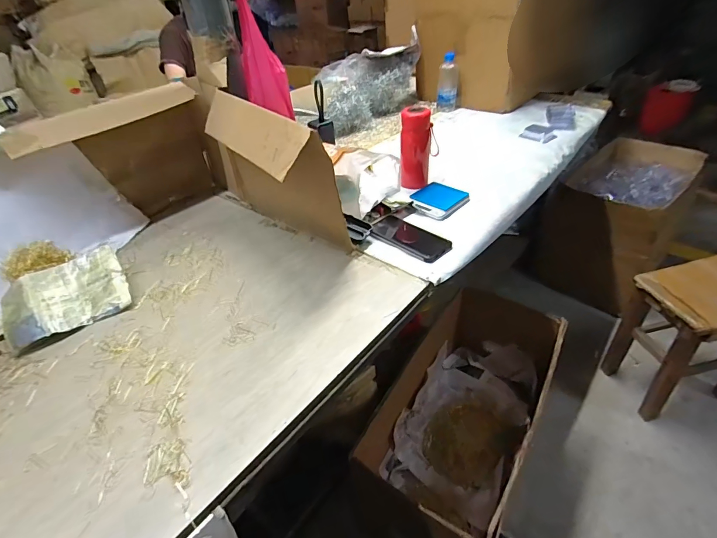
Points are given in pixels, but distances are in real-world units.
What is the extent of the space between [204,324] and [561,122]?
1251 millimetres

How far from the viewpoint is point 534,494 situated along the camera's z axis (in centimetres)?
102.1

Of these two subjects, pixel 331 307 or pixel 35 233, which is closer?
pixel 331 307

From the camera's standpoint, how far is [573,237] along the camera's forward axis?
150.8cm

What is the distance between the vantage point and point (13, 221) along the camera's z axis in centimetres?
71.9

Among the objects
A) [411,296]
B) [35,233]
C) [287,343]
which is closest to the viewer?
[287,343]

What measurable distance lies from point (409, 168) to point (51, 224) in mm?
776

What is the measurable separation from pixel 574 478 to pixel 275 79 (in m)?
1.33

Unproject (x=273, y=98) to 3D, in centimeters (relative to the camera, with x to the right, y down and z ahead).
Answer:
(-19.9, -39.9, 89.0)

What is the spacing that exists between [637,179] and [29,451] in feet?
6.61

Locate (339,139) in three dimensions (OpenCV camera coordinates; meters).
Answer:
(-0.063, -0.431, 1.265)

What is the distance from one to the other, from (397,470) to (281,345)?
0.65m

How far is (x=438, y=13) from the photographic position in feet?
4.38

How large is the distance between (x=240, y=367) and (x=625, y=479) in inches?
46.12

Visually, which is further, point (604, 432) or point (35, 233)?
point (604, 432)

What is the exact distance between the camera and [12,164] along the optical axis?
710 millimetres

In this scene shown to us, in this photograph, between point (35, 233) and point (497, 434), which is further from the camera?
point (497, 434)

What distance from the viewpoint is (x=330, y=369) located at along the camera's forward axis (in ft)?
1.73

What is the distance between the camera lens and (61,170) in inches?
30.06

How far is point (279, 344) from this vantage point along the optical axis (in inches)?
22.74

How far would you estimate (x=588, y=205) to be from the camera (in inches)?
55.91

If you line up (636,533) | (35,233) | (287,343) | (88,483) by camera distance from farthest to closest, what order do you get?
(636,533) > (35,233) > (287,343) > (88,483)

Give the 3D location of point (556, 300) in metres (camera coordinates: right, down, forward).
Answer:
(0.861, 0.139, 1.653)
